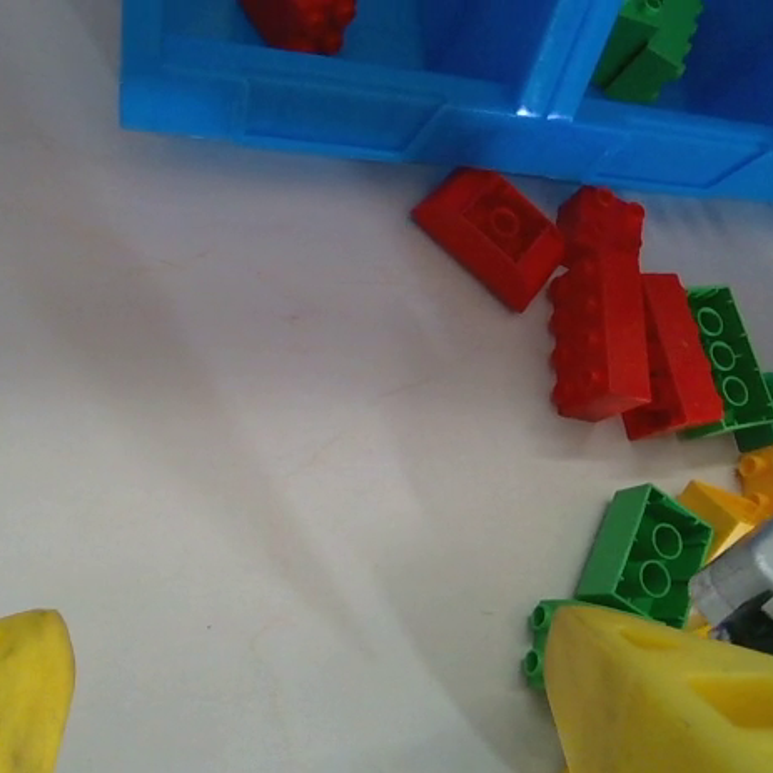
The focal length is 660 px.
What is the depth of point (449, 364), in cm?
26.5
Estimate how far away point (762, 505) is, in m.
0.270
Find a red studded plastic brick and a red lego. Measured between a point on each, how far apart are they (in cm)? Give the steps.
Red studded plastic brick: at (294, 24), depth: about 26.4 cm
Red lego: at (476, 216), depth: about 26.8 cm
Difference in the image plane: about 10.7 cm
Depth difference = 26.8 - 26.4 = 0.4 cm
Distance = sqrt(difference in the image plane^2 + depth difference^2) = sqrt(10.7^2 + 0.4^2) = 10.7 cm
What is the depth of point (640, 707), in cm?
6.9
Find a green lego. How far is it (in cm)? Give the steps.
Position in the image: (725, 341)
Edge pixels: (699, 287), (730, 429)
Span in pixels = sqrt((730 - 699)^2 + (429 - 287)^2) = 145 px
Real span: about 6.5 cm
Distance from the camera = focal length * real span / span in pixels = 660 * 6.5 / 145 = 29.6 cm
